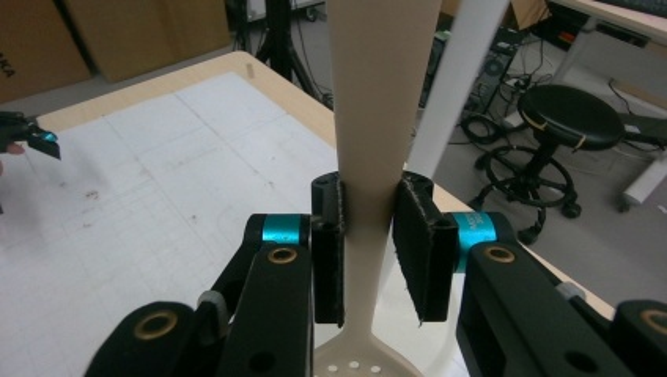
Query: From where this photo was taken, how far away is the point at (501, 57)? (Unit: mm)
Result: The depth is 1567mm.
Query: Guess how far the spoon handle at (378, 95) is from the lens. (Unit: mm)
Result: Its depth is about 75mm.
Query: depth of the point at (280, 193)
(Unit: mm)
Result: About 498mm from the camera.
